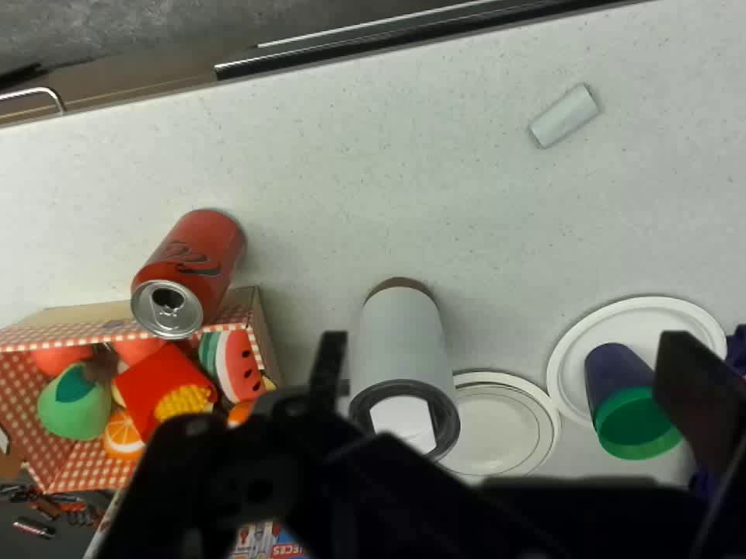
To pick up the red can at (183, 278), how wide is it across in inches?

2.6 in wide.

What's the depth to the red can at (183, 278) in inches?

Depth: 16.9 in.

